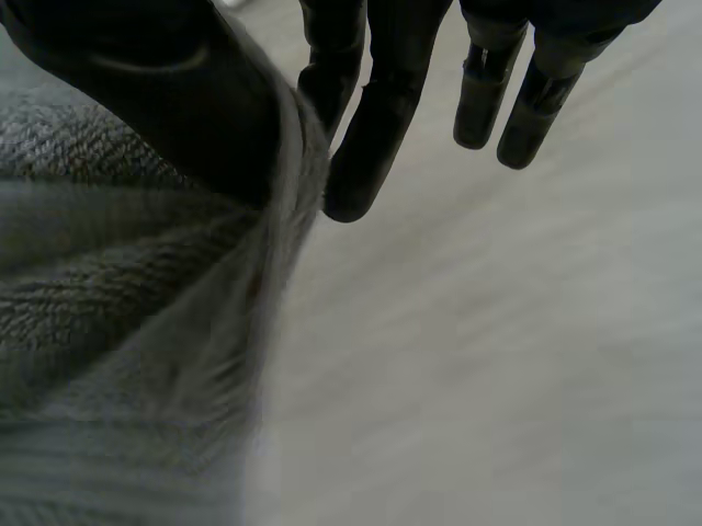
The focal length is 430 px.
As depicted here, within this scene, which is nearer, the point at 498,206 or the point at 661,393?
the point at 661,393

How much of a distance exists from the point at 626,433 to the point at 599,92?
454 millimetres

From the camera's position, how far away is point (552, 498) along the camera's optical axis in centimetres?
47.0

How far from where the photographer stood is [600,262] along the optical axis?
537mm

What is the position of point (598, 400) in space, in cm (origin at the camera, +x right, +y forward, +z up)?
(28.7, 49.0, -16.2)

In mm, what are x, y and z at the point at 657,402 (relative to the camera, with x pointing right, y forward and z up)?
(346, 477, -160)

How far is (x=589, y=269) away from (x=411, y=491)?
0.347m

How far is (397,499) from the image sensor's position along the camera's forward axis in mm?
502

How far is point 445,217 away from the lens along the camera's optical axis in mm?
603

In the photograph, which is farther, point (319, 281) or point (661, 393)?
point (319, 281)

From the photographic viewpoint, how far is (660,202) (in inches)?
21.43

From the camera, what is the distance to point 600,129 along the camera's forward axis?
0.592 m

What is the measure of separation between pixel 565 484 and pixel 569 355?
142 mm

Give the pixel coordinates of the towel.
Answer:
(121, 307)

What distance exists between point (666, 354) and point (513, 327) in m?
0.166

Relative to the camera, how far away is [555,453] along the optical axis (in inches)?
19.00

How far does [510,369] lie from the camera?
20.53 inches
